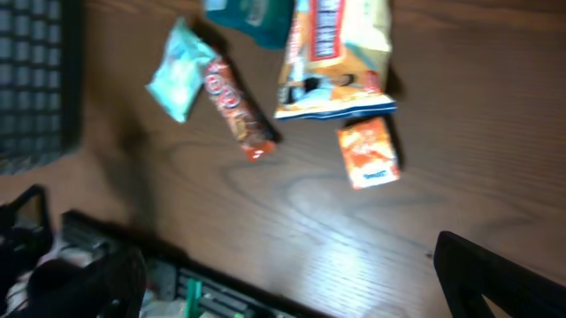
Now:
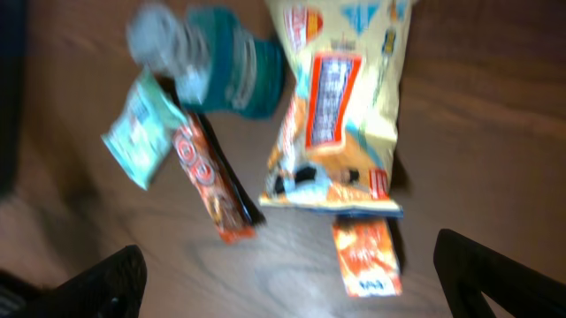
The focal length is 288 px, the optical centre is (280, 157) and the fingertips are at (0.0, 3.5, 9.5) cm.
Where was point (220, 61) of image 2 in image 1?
out of view
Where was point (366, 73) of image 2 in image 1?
out of view
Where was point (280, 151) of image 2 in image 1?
[289, 65]
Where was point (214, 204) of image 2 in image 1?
[239, 126]
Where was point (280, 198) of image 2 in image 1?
[292, 105]
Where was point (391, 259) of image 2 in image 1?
[387, 149]
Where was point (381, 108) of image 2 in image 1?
[373, 20]
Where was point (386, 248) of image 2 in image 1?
[383, 140]
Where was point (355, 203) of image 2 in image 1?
[353, 102]
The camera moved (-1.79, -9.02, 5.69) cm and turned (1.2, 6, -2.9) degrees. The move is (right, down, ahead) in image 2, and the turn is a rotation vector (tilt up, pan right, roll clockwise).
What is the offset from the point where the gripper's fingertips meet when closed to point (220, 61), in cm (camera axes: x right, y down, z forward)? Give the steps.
In image 1: out of view, so can't triangulate
Depth by eye: about 18.4 cm
Right of the camera = (x - centre x) * depth / focal length = (220 - 280) * 18.4 / 288 = -3.8 cm
Down from the camera = (y - centre y) * depth / focal length = (61 - 157) * 18.4 / 288 = -6.1 cm
Offset = (right, down, depth) - fingertips = (-3.8, -6.1, 18.4) - (0.0, 3.5, 9.5) = (-3.8, -9.6, 8.9) cm
Between the fingers? no
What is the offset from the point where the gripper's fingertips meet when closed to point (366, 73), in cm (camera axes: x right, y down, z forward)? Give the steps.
In image 1: out of view, so can't triangulate
Depth by eye: about 23.8 cm
Right of the camera = (x - centre x) * depth / focal length = (366 - 280) * 23.8 / 288 = 7.1 cm
Down from the camera = (y - centre y) * depth / focal length = (73 - 157) * 23.8 / 288 = -6.9 cm
Offset = (right, down, depth) - fingertips = (7.1, -6.9, 23.8) - (0.0, 3.5, 9.5) = (7.1, -10.4, 14.3) cm
Between the fingers? no
